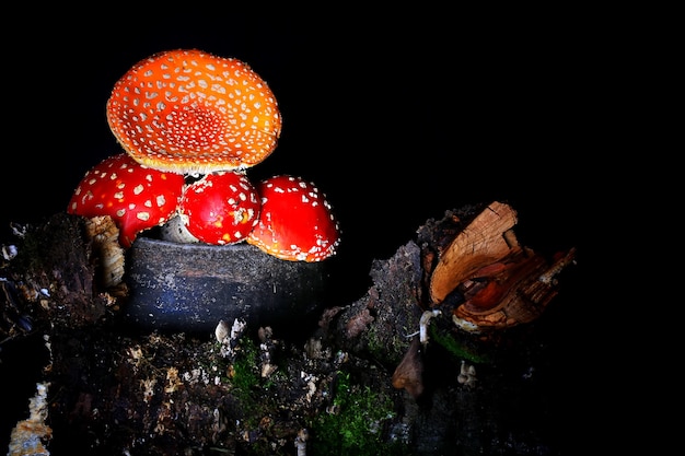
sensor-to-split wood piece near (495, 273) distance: 0.475 m
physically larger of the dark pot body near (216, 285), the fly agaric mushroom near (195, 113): The dark pot body
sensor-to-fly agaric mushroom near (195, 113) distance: 0.503 m
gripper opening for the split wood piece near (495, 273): 0.083 m
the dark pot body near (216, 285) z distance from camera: 0.535 m
